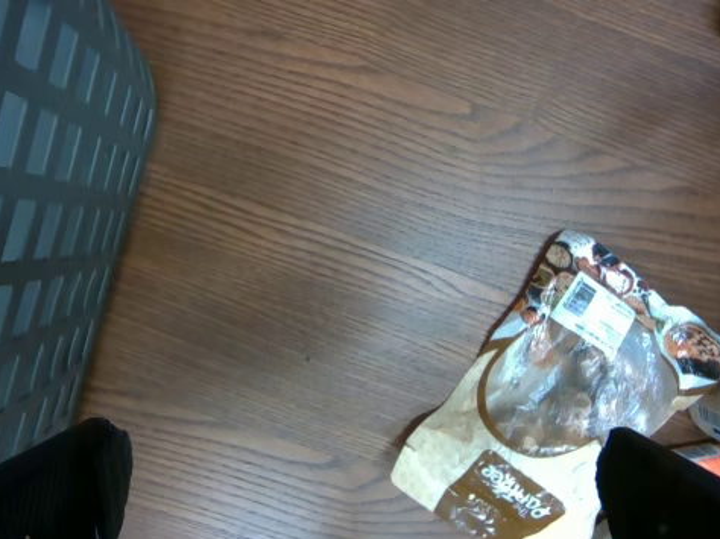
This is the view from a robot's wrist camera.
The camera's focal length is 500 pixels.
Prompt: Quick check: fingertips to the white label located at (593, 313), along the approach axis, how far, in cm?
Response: 22.8

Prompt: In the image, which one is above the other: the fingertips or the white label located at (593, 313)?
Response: the white label located at (593, 313)

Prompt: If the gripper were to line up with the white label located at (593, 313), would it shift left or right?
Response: right

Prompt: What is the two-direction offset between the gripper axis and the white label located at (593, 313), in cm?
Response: right by 16.3, down by 10.4

